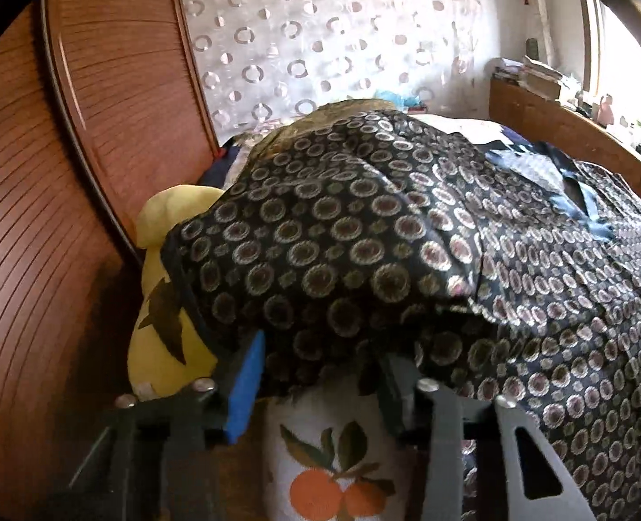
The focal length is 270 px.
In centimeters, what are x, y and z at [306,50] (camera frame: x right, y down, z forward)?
(-8.7, -146.9, 149.8)

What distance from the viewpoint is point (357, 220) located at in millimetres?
132

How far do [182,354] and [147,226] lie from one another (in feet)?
0.769

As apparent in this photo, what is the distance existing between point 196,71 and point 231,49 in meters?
0.939

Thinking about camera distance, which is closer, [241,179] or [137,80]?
[241,179]

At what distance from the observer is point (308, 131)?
0.252 meters

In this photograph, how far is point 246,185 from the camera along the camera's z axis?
0.737ft

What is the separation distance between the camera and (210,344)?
135mm

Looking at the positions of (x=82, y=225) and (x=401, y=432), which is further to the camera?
(x=82, y=225)

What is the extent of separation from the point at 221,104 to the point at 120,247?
66.61 inches

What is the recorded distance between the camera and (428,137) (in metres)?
0.238

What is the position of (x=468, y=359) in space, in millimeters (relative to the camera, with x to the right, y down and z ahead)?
(68, 45, 106)

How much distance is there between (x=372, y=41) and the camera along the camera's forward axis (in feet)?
4.787

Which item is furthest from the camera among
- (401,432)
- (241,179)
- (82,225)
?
(82,225)

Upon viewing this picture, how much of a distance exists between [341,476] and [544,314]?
0.521 feet

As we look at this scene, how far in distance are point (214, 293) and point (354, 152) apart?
0.151m

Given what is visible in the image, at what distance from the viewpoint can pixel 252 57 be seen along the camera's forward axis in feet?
4.910

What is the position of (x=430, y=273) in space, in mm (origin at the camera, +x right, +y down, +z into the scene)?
(45, 5, 105)

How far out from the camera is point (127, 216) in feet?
1.658

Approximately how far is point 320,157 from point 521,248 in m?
0.172

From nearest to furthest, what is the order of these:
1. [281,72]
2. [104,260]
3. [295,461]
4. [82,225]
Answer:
[295,461] < [82,225] < [104,260] < [281,72]

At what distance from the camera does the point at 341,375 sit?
0.439 ft

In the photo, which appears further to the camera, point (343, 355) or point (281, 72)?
point (281, 72)
